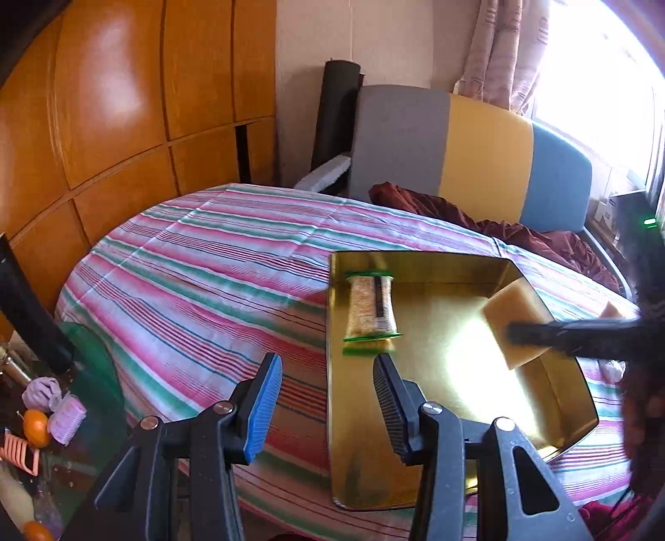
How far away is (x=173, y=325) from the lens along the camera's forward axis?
0.28 meters

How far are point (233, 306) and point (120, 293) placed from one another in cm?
22.8

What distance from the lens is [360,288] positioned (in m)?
0.31

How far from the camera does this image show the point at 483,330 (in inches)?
11.05

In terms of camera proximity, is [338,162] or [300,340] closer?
[300,340]

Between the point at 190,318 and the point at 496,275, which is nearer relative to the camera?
the point at 190,318

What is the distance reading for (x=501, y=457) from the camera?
0.156ft

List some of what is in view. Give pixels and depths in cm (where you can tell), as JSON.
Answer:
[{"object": "striped tabletop", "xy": [216, 266], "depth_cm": 37.7}, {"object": "chair", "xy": [470, 154], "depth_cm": 78.0}, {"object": "gold tin tray", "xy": [553, 383]}]

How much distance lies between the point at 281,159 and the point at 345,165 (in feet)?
1.97

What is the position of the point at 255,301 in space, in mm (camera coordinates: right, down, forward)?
(-92, 14, 322)

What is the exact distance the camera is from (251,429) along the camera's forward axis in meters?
0.07

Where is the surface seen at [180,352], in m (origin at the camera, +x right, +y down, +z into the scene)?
(-0.170, 0.071, 0.255)

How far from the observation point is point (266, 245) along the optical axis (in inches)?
16.51

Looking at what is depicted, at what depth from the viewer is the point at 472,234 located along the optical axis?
1.537ft

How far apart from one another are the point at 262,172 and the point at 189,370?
118.8cm

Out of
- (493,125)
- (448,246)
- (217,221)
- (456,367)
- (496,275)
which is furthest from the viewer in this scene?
(493,125)

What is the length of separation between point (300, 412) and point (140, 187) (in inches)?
31.28

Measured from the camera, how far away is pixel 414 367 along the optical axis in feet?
0.82
